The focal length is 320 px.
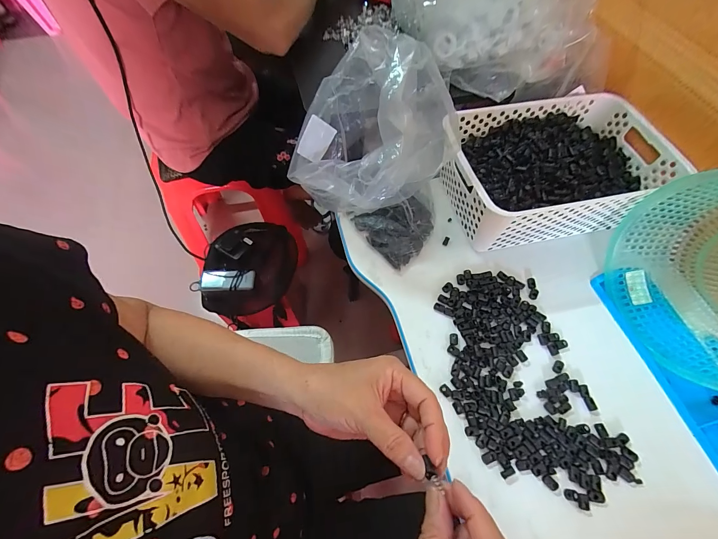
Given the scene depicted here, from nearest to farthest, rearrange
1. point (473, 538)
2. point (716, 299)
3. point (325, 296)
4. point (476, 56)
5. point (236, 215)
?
point (473, 538) → point (716, 299) → point (476, 56) → point (325, 296) → point (236, 215)

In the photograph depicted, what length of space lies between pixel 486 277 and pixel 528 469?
243mm

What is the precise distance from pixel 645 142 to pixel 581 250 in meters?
0.214

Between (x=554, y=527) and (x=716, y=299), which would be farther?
(x=716, y=299)

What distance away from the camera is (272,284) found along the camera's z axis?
796 millimetres

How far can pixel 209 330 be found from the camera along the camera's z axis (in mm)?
332

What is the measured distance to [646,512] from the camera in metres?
0.346

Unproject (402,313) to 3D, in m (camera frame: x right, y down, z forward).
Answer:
(0.063, 0.063, 0.467)

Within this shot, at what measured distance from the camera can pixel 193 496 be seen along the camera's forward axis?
0.225 metres

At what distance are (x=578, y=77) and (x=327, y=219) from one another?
929 millimetres

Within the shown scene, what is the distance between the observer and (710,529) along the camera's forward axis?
1.122ft

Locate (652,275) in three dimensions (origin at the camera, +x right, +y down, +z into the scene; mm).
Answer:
(444, 9, 491)

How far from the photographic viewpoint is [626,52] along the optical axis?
0.535m

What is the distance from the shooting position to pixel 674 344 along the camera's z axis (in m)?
0.442

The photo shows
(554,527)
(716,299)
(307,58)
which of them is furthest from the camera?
(307,58)

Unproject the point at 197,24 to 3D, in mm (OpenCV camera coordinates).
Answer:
(-302, -458, 608)

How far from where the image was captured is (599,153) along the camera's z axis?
53.7 centimetres

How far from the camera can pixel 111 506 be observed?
187 millimetres

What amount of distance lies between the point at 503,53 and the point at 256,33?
18.00 inches

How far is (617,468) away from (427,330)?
0.255 metres

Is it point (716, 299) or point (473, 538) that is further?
point (716, 299)

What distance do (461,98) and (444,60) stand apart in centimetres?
6.8

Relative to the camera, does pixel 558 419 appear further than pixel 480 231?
No
